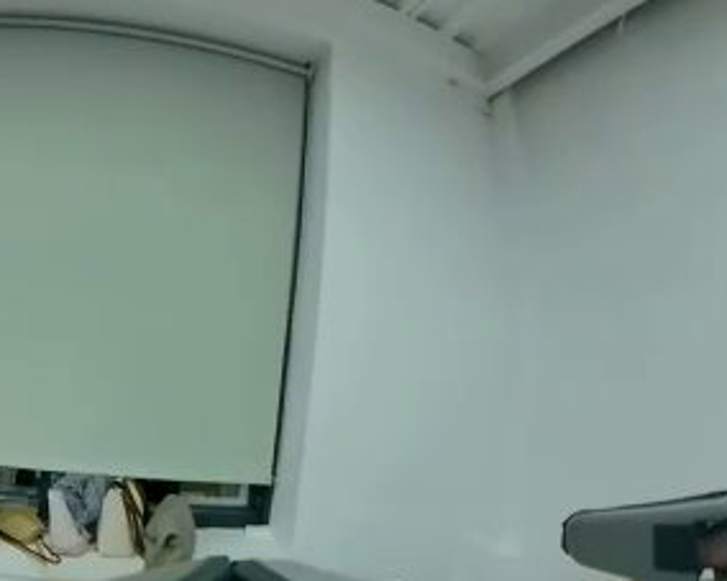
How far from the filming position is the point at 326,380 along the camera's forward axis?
4.771 feet

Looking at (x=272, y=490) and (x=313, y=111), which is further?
(x=313, y=111)

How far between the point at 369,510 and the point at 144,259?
137.0cm

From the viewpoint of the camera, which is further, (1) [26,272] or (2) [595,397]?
(2) [595,397]

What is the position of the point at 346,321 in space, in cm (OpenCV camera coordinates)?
(-6.3, 12.0, 155.9)

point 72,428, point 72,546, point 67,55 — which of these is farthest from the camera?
point 67,55

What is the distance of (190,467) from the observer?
127.6 centimetres

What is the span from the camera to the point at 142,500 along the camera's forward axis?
1131mm

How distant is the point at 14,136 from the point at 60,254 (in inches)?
22.69

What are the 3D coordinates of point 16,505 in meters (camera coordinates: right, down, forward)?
(-1.248, 0.774, 0.893)

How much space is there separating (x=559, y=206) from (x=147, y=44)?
2114mm

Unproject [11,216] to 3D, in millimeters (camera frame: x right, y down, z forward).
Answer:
(-1278, -359, 1085)

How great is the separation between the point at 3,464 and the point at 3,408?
217 millimetres

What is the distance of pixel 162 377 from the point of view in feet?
4.239

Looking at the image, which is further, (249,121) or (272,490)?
(249,121)

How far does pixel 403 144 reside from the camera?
6.457 feet

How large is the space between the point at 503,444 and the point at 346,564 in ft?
3.257

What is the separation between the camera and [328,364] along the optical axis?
1.474 m

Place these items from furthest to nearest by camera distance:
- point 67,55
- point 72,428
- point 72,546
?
point 67,55 → point 72,428 → point 72,546

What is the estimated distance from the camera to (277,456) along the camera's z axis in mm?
1491

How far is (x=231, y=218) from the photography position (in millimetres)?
1596

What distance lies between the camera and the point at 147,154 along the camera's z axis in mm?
1446

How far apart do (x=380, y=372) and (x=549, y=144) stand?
60.90 inches
